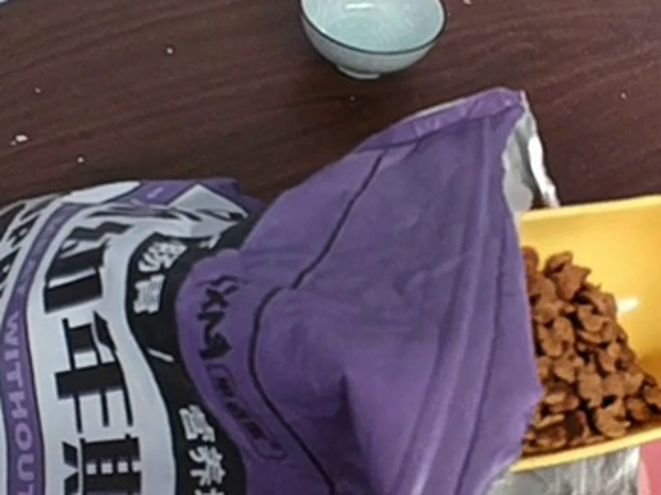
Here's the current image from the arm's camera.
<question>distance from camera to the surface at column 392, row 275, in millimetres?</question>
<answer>113</answer>
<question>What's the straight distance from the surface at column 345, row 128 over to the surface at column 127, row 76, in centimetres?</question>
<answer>17.8</answer>
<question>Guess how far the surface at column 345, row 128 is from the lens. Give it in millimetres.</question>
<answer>466</answer>
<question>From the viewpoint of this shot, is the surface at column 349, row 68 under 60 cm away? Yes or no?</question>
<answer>yes</answer>
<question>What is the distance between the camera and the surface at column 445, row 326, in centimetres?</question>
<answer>9.6</answer>
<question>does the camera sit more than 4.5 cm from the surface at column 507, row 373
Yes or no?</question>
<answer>yes</answer>
